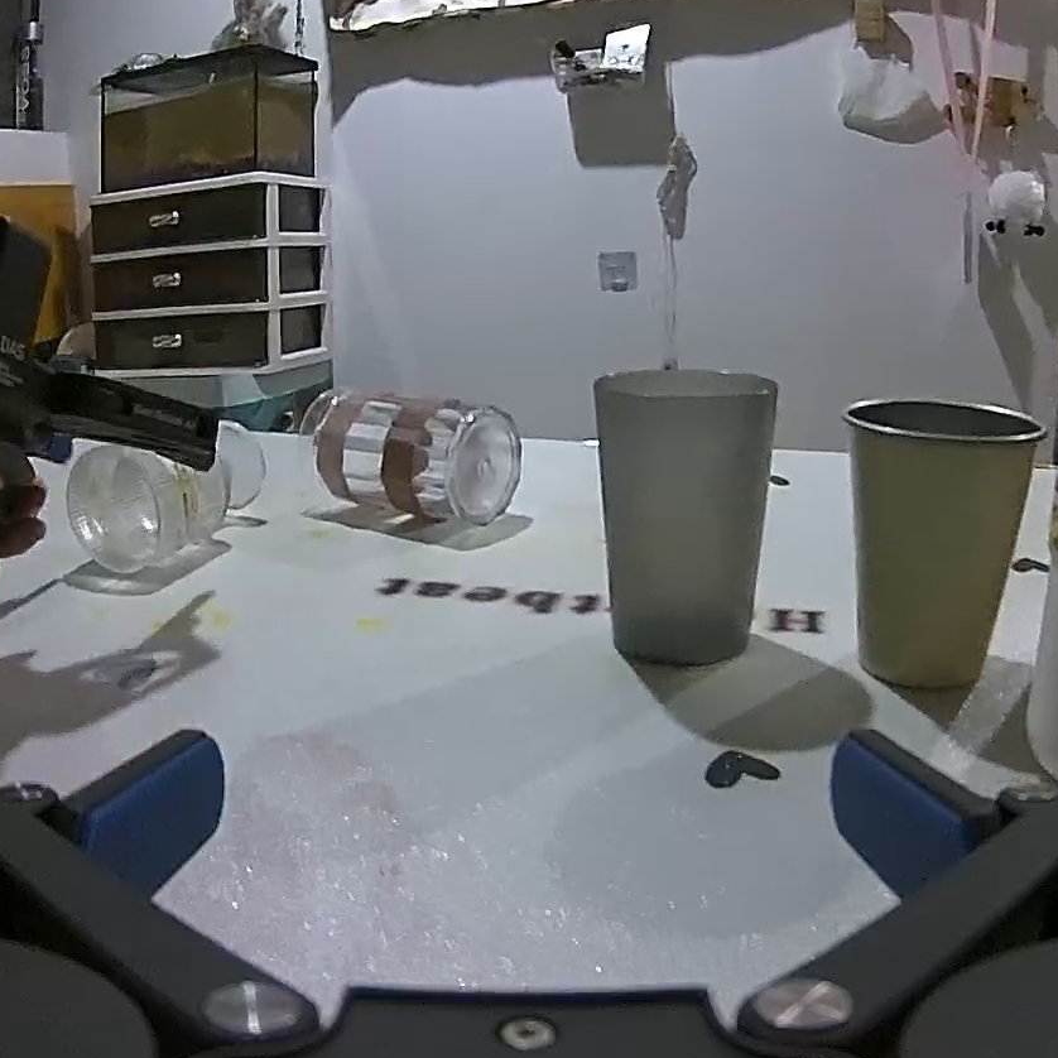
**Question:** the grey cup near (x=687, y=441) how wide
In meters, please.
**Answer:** approximately 0.065 metres

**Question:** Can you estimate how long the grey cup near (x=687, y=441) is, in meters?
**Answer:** approximately 0.125 metres

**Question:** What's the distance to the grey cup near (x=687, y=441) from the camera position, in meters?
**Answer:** approximately 0.355 metres

